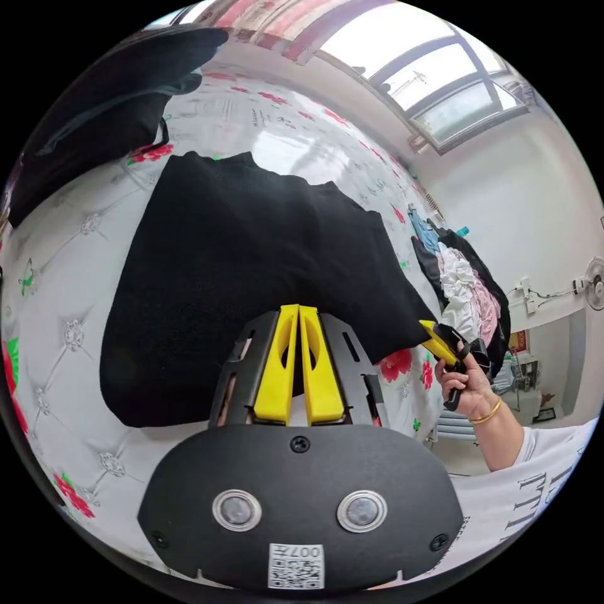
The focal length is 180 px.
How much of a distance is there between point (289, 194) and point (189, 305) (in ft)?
0.881

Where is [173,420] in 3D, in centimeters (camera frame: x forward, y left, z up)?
(13.0, 13.6, -11.7)

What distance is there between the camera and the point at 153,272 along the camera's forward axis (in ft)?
0.492

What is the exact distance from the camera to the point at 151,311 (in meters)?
0.139

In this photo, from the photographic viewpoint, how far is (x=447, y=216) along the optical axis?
1.571m

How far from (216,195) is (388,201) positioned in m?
0.709

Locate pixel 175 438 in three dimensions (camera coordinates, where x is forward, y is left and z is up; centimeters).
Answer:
(13.0, 14.2, -14.4)

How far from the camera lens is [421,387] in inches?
15.38

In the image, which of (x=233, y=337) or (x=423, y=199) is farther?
(x=423, y=199)

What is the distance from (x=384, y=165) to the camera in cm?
91.9

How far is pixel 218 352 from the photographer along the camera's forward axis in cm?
17.1

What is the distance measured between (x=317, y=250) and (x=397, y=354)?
11.12 inches

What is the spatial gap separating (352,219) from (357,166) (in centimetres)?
46.6

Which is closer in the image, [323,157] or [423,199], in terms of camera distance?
[323,157]

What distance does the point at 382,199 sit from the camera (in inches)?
23.57

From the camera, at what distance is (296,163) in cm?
36.5

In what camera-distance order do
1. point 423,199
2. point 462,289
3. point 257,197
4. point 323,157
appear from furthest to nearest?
point 423,199
point 462,289
point 323,157
point 257,197

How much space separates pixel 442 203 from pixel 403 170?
2.192 feet

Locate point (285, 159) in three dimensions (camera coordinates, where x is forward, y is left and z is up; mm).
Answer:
(350, 48, 367)

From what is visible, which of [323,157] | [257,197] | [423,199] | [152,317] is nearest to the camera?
[152,317]

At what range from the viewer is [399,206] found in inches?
28.14

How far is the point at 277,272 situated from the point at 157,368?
0.187 meters

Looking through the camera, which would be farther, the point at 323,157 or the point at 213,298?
the point at 323,157
